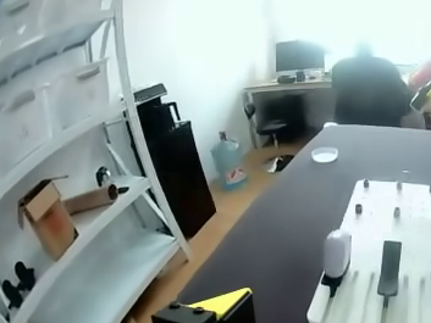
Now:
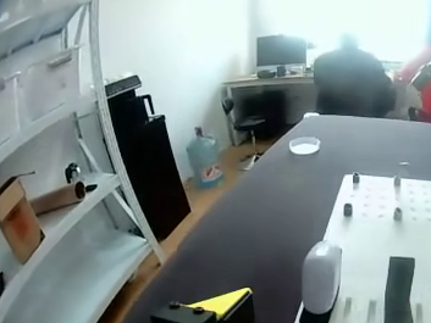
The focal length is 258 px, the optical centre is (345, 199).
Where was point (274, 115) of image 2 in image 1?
[294, 118]
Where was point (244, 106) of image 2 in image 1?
[266, 111]
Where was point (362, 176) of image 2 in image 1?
[371, 181]
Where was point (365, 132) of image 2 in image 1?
[377, 141]
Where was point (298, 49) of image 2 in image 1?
[316, 54]
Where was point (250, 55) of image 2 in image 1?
[270, 60]
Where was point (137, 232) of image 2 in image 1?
[165, 230]
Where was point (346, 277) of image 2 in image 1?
[355, 256]
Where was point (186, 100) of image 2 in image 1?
[209, 106]
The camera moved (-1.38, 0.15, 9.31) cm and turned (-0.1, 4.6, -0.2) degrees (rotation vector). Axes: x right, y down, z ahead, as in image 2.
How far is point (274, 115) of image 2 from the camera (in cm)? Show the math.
Same point in image 1: (294, 118)
Lens distortion: too large to triangulate
Depth ≈ 259.9 cm
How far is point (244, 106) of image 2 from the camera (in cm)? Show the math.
Same point in image 1: (266, 111)
Lens distortion: too large to triangulate
Depth ≈ 250.1 cm
